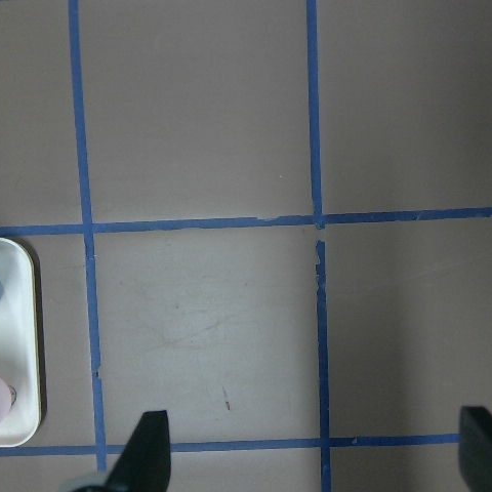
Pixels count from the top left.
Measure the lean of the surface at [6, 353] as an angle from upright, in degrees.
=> 89
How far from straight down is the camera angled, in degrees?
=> 6
